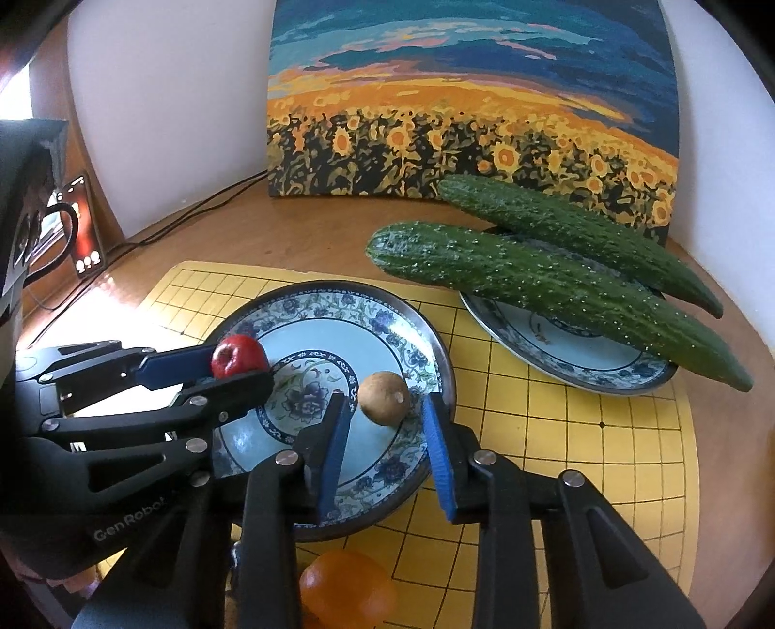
Split the photo with one vertical cut so the brown round fruit seen at (383, 394) and the apple land in different parts: is the brown round fruit seen at (383, 394) in the left or right part?
right

If a tool must reach the sunflower painting from the side facing the apple, is that right or left, from the camera's view?
left

If the items were numbered upward starting from the bottom of the picture, which of the apple or the sunflower painting gets the smaller number?
the apple

If objects were handed over in order from the top of the image to the bottom, which of the sunflower painting or the apple would be handed over first?
the sunflower painting

In a mirror-image copy of the picture, is the sunflower painting farther right than the brown round fruit seen at (383, 394)?
no

Which of the sunflower painting or the brown round fruit seen at (383, 394) could a straight wire from the camera reach using the shorter length?
the brown round fruit

